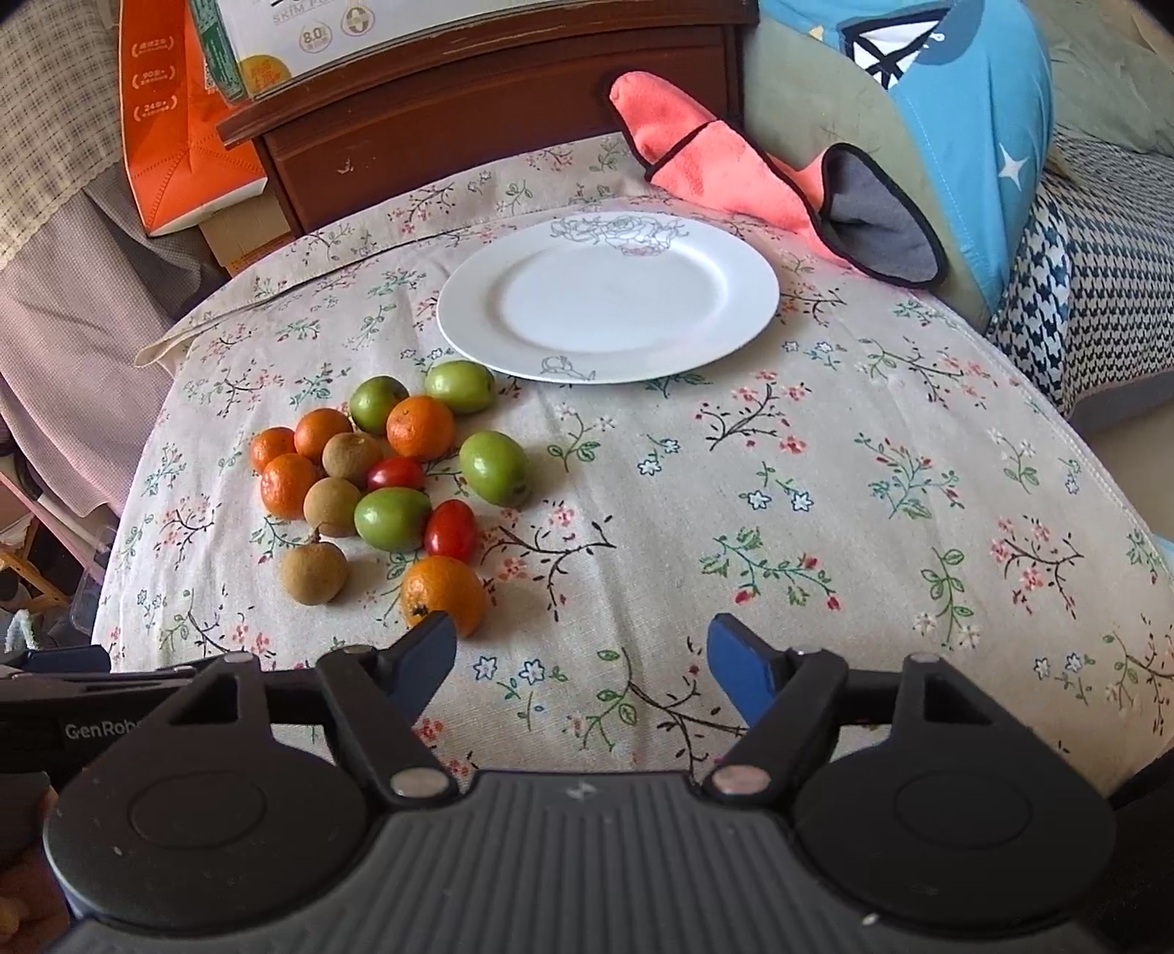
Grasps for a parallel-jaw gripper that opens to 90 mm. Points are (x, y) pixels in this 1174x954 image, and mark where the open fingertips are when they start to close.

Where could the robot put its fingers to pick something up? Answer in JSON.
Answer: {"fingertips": [[264, 591], [391, 570]]}

